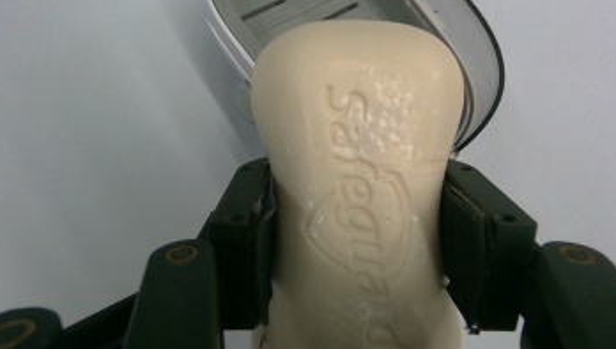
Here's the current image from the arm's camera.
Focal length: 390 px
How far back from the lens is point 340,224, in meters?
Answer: The depth is 0.080 m.
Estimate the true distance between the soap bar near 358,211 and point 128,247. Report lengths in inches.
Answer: About 5.4 in apart.
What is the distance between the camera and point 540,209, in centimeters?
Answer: It's roughly 20.3 cm from the lens.
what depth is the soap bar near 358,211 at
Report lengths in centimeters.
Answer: The camera is 8.0 cm from the soap bar near 358,211.
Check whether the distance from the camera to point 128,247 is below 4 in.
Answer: No.
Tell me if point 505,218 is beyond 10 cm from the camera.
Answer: No.
